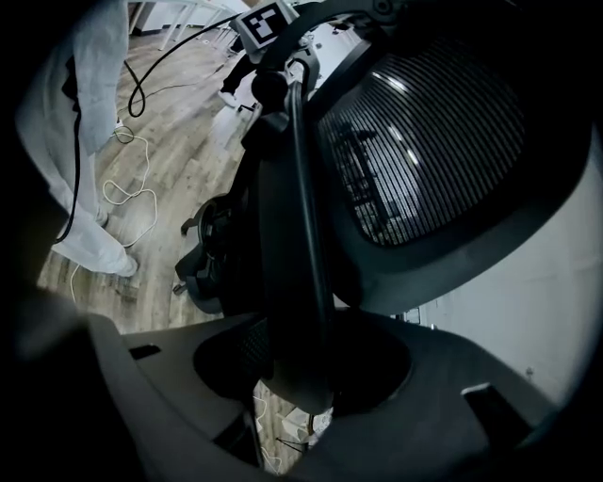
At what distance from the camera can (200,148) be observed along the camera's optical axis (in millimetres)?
935

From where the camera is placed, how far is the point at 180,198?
776 mm

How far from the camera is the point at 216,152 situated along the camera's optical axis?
1.058m

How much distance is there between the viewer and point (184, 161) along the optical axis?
2.672ft

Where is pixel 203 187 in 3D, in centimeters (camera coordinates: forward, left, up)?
(92.3, 76.7, 38.8)

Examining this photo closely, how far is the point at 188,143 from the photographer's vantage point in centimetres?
84.9

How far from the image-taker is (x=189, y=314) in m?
0.671

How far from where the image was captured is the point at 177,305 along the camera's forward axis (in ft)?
2.077

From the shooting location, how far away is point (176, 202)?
75.2 centimetres

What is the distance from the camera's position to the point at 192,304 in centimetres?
70.5
